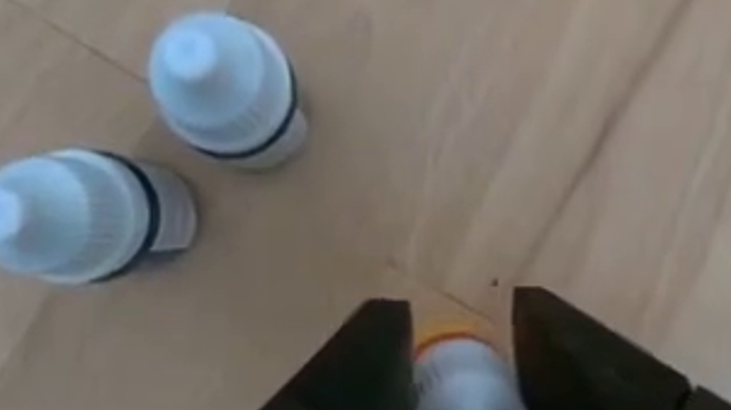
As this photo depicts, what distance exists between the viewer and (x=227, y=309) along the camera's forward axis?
13.2cm

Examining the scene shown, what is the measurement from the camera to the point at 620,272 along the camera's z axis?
131 millimetres

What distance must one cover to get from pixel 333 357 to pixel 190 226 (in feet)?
0.182

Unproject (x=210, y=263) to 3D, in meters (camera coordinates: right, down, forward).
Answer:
(-0.026, 0.010, 0.133)

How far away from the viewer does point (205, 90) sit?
90 millimetres

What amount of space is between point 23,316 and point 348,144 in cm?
6.2

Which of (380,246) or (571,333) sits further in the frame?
(380,246)

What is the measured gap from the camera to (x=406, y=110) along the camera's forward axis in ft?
0.436

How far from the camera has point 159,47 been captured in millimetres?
88

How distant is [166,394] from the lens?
132 millimetres

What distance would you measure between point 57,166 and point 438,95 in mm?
65

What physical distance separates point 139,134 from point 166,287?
26mm

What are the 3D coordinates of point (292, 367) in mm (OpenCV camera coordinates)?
(-12, 27, 132)

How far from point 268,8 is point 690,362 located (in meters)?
0.093

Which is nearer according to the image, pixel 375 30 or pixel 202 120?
pixel 202 120

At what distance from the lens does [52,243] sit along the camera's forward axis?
0.299 ft

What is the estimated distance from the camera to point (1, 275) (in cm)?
13.3

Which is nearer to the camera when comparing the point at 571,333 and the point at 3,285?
the point at 571,333

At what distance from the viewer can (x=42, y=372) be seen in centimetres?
13.2

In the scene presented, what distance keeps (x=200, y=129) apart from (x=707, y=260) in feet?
0.286

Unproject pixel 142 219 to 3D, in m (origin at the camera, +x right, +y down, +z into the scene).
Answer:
(-0.030, 0.002, 0.107)
